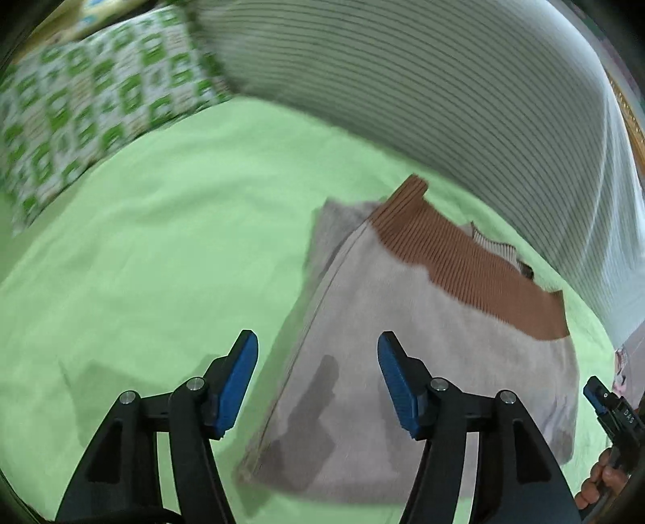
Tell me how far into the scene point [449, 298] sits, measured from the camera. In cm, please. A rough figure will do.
21 cm
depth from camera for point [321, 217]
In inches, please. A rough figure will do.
9 in
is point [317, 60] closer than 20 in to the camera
Yes
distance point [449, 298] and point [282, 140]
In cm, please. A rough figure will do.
25 cm
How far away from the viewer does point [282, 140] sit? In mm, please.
265 mm
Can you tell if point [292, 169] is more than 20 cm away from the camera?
Yes
